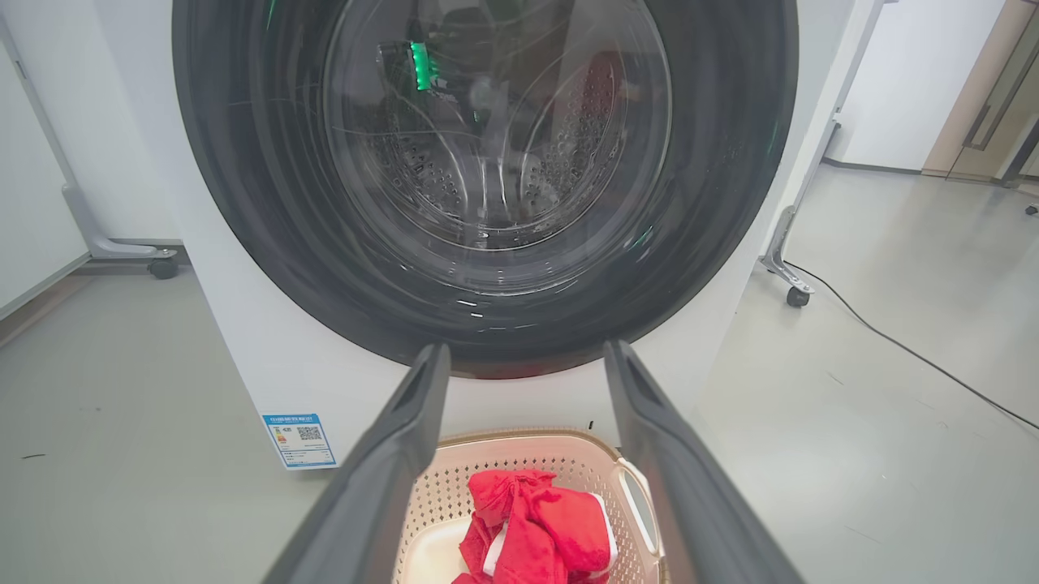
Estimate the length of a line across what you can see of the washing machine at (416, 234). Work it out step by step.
True span ≈ 55.4 cm
Edges: (182, 234), (765, 234)
Span in pixels = 765 − 182 = 583 px
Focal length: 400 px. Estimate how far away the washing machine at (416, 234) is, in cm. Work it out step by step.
Depth = focal length × true span / span in pixels = 400 × 55.4 / 583 = 38.0 cm
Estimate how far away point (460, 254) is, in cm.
41.2
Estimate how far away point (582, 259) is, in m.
0.41
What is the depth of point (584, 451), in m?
0.45
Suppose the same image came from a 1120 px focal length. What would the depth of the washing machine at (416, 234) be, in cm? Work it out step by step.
Depth = focal length × true span / span in pixels = 1120 × 55.4 / 583 = 106.4 cm
